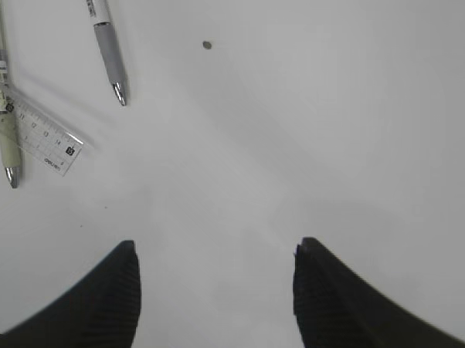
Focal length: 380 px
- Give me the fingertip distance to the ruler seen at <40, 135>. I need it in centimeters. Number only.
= 19.1
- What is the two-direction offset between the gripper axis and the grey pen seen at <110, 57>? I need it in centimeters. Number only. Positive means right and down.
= -6.8, -3.6
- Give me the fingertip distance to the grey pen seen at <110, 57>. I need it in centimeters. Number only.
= 18.6
